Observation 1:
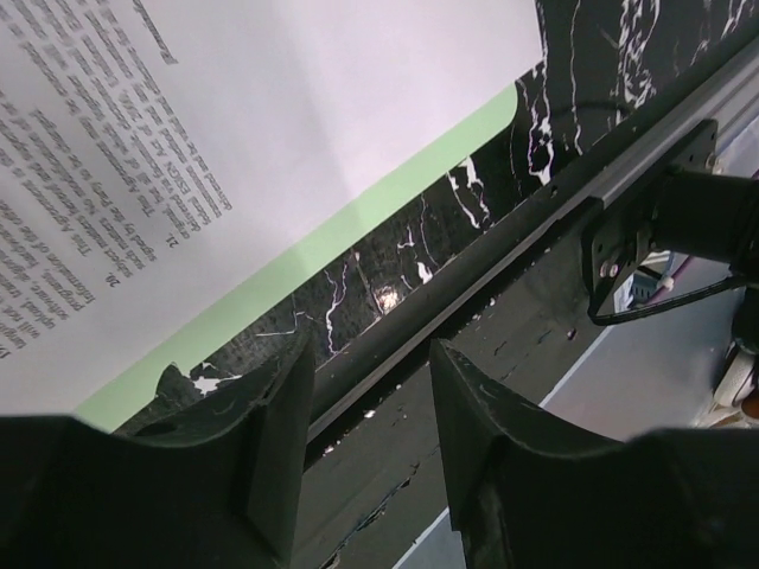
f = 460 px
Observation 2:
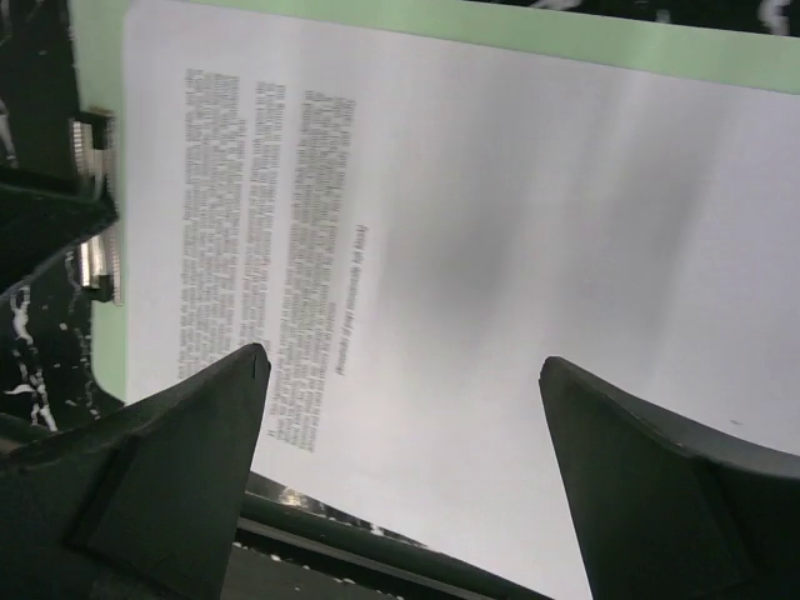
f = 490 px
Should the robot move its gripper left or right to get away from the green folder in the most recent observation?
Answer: left
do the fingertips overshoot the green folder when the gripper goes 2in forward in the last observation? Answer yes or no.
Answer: no
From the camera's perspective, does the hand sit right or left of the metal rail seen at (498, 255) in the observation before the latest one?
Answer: left
